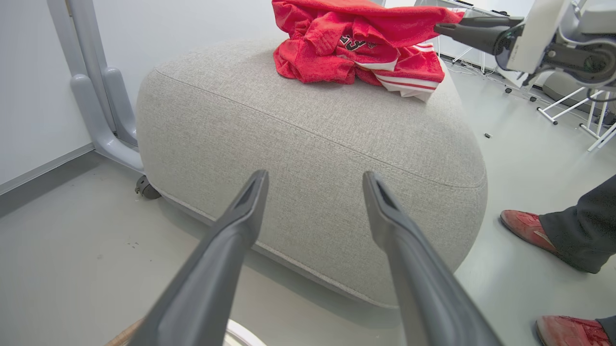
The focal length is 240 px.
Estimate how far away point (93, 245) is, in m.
0.426
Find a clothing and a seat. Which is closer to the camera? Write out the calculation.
Clothing: at (356, 43), depth ≈ 31.6 cm
Seat: at (313, 144), depth ≈ 28.1 cm
Compare the depths: 28.1 < 31.6
Closer: seat
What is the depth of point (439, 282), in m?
0.058
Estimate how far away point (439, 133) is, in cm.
30.3
